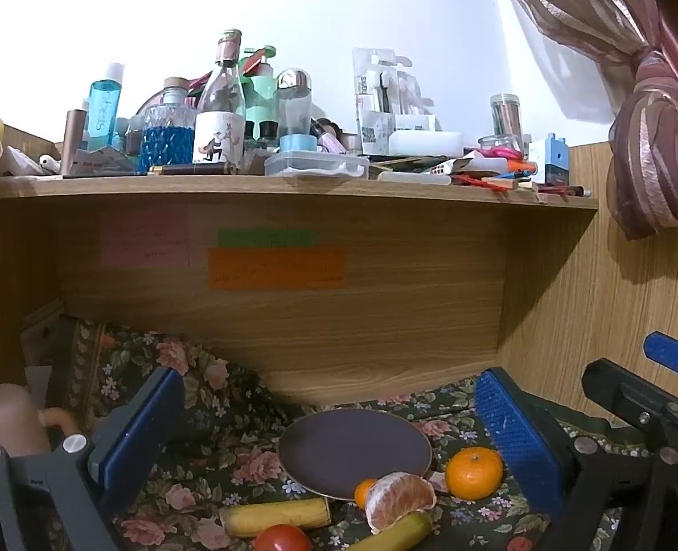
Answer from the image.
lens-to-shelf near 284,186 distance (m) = 0.291
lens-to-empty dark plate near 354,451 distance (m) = 0.423
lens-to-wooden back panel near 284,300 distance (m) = 0.529
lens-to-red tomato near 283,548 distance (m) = 0.220
